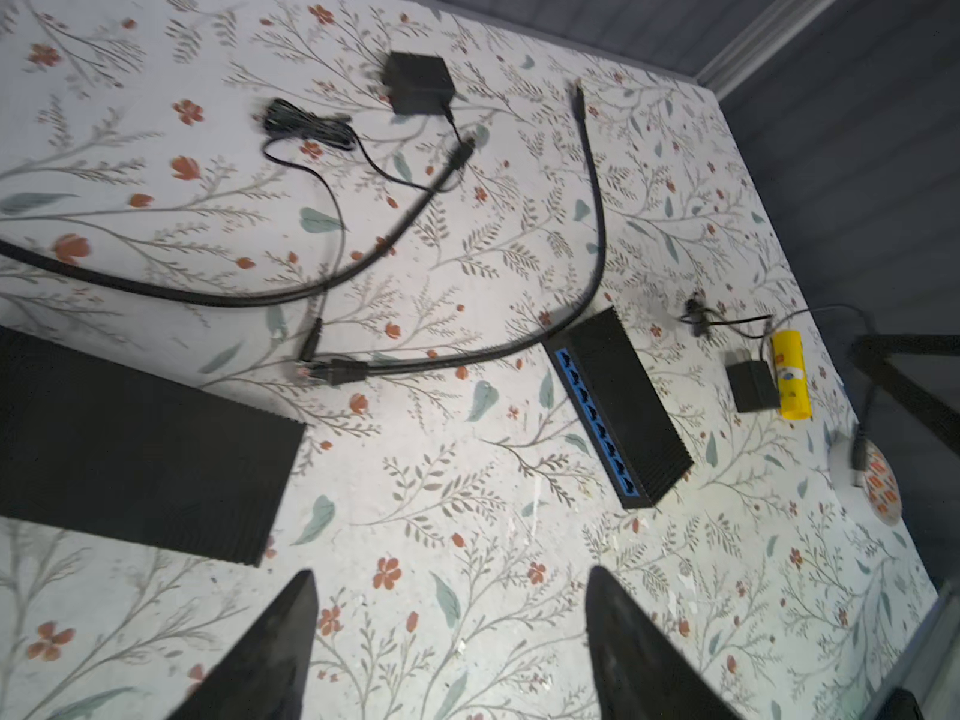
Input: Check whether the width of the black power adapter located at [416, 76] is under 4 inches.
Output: yes
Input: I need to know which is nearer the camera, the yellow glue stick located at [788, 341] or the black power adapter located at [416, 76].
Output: It looks like the black power adapter is nearer.
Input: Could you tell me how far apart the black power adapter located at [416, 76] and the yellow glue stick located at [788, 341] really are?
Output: approx 19.1 inches
